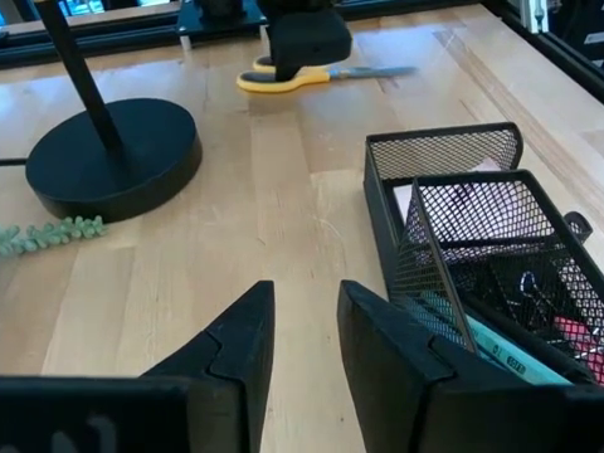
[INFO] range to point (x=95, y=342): 9.8 in
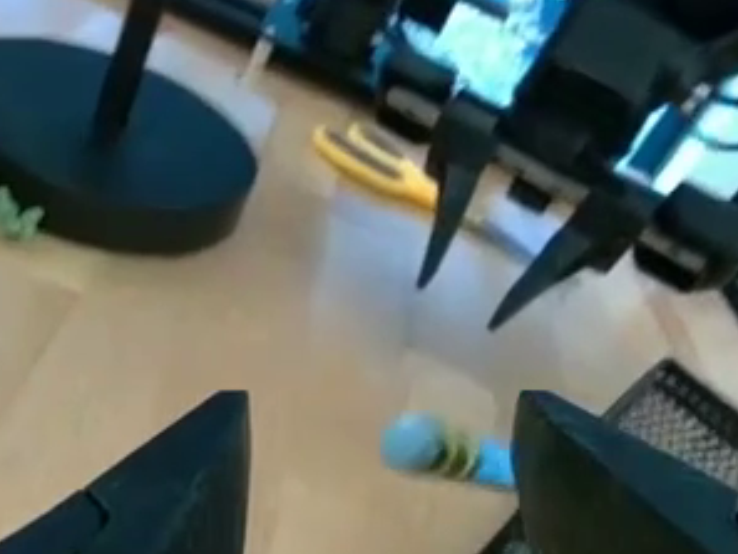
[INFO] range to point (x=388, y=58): 15.8 in
